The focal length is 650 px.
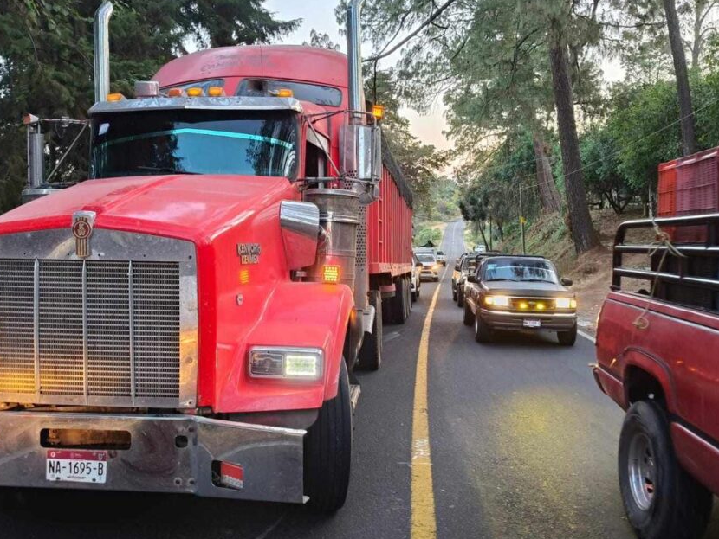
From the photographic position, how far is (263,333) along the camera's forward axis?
11.9 ft

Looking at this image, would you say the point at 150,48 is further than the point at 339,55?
Yes

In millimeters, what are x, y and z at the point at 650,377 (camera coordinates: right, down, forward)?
(1758, 655, 3964)

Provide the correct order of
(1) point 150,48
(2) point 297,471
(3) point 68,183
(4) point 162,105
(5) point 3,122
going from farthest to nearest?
1. (1) point 150,48
2. (5) point 3,122
3. (3) point 68,183
4. (4) point 162,105
5. (2) point 297,471

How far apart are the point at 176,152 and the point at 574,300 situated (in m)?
8.11

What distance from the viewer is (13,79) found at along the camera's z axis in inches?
427

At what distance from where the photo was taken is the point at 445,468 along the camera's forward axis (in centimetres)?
491

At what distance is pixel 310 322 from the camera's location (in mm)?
3780

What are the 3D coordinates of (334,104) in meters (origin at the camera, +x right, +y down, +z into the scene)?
(-0.29, -1.89, 7.39)

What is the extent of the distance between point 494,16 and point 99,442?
69.2ft

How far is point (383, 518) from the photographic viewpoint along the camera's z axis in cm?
399

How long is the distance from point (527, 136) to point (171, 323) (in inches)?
1605

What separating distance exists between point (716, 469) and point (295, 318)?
2243mm

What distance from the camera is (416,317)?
53.2 ft

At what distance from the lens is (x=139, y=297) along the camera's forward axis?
10.6ft

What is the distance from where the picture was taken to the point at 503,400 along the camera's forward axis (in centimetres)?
717

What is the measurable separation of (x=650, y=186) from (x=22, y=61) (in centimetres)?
2423

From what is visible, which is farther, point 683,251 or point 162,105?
point 162,105

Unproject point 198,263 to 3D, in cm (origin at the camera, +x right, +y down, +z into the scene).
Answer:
(-81, -3, 323)

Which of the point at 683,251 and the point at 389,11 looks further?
the point at 389,11

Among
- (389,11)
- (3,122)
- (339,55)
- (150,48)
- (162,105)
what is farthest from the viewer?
(389,11)

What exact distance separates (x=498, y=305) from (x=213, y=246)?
8399 millimetres

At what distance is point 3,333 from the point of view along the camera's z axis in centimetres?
330
